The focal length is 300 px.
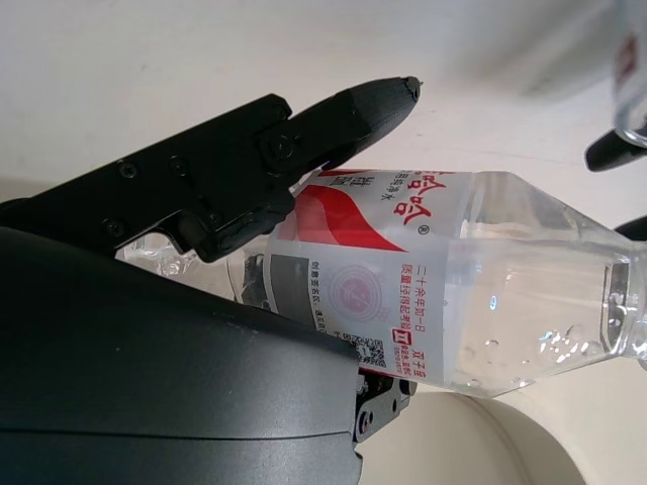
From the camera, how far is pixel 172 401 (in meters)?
0.051

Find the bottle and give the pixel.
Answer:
(455,293)

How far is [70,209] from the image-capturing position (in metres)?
0.061

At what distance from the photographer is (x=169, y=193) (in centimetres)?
6.9

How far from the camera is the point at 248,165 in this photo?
7.8cm

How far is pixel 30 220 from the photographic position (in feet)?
0.188

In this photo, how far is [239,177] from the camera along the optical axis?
3.01 inches

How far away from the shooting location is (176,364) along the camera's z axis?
5.2 cm
